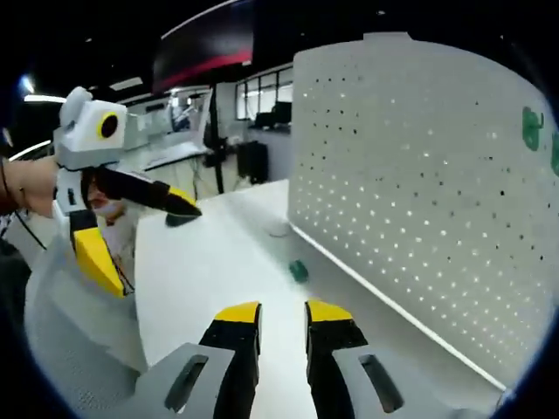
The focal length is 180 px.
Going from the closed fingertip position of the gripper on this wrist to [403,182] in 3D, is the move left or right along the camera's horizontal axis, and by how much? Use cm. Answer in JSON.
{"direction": "right", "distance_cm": 13.5}

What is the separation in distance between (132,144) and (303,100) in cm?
554.4

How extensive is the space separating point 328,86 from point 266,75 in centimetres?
557.0

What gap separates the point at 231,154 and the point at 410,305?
4.163m

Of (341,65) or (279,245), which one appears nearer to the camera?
(341,65)

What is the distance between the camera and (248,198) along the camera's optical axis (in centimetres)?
54.3

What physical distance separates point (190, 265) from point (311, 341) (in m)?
0.300

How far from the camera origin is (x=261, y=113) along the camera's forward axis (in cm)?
248.8

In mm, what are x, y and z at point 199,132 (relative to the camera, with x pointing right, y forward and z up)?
(-357, 678, 359)

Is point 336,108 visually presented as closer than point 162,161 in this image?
Yes

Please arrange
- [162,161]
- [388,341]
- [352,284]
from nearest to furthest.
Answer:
1. [388,341]
2. [352,284]
3. [162,161]

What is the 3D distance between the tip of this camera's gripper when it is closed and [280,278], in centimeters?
17.6

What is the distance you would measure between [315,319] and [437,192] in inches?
7.39

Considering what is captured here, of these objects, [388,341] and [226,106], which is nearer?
[388,341]

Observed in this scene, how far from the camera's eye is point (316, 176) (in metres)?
0.311

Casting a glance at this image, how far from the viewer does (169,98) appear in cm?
371.2

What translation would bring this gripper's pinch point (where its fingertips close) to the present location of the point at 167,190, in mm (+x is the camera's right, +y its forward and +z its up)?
(-138, 46, 83)

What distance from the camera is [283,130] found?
7.938 feet

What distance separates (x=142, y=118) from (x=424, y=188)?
590.1 cm

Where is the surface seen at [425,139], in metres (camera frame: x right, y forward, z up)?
(0.157, 0.145, 0.085)

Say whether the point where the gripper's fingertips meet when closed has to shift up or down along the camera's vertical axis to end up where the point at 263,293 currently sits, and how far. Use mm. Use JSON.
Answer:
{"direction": "down", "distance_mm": 65}

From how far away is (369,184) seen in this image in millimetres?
230

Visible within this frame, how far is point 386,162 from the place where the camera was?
0.653ft

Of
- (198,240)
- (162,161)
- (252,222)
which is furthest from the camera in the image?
(162,161)

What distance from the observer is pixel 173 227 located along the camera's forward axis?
40.0cm

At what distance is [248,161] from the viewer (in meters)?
2.502

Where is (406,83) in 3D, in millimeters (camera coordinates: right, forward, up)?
(141, 134, 151)
